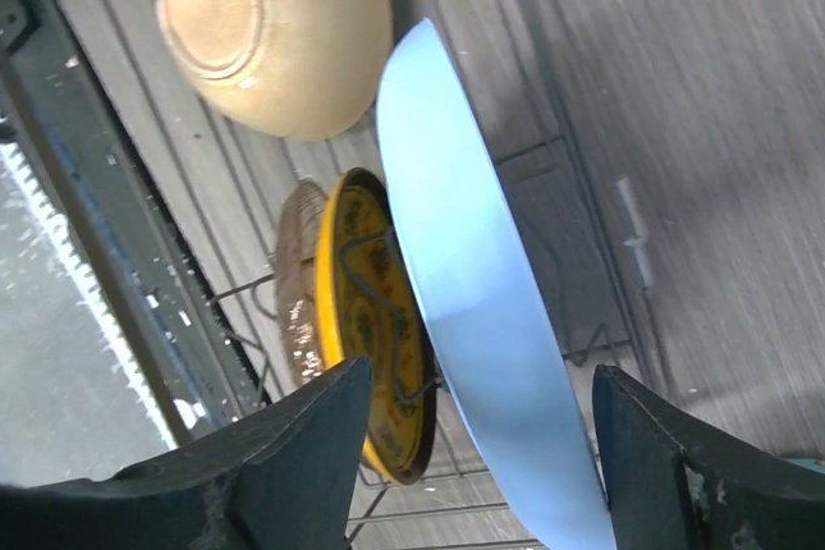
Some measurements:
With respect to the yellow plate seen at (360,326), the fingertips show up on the right side of the frame.
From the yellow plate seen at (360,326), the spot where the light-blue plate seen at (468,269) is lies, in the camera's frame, 4.5 centimeters right, 1.6 centimeters up and 8.8 centimeters back.
